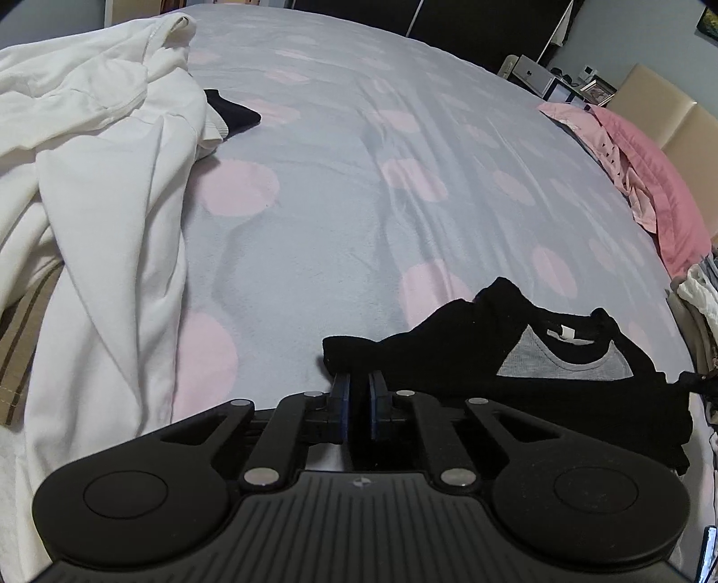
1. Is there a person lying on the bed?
No
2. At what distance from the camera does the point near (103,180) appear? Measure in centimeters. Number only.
12.1
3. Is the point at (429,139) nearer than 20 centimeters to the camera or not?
no
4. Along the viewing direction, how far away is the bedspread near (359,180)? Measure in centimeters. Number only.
28.7
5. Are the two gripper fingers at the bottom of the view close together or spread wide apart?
Close together
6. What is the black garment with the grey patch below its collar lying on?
It is lying on the bed, on top of the polka-dot sheet.
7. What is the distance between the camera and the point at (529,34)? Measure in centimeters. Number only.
149.6
